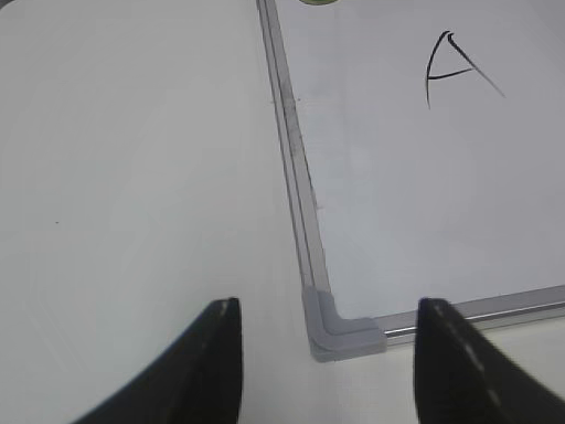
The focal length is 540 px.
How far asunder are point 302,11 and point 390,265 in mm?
317

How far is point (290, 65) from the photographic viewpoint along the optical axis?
0.52 meters

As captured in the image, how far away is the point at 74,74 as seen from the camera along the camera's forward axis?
0.56 m

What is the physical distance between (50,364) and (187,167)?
182 mm

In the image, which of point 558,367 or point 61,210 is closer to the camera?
point 558,367

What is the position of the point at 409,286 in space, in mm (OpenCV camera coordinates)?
(86, 50, 366)

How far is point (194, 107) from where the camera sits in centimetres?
51.1

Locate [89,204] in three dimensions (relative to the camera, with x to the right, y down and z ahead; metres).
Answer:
(-0.158, -0.006, 0.457)

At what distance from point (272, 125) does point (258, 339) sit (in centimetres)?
20.0

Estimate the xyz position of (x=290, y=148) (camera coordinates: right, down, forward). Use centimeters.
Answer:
(0.7, -5.4, 45.8)

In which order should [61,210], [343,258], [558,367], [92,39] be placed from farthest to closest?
1. [92,39]
2. [61,210]
3. [343,258]
4. [558,367]

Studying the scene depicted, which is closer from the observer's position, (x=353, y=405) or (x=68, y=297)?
(x=353, y=405)

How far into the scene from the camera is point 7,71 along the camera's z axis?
58.3cm

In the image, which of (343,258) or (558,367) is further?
(343,258)

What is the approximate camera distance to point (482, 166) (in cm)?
41.6

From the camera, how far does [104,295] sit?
0.40 m

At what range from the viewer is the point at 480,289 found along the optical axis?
357 mm

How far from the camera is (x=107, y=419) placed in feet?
0.25

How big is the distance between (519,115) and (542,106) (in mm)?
22

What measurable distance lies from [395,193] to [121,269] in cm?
21.4

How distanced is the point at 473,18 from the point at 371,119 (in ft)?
0.55

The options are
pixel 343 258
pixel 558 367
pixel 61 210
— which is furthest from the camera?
pixel 61 210

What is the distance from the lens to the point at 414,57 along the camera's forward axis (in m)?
0.50
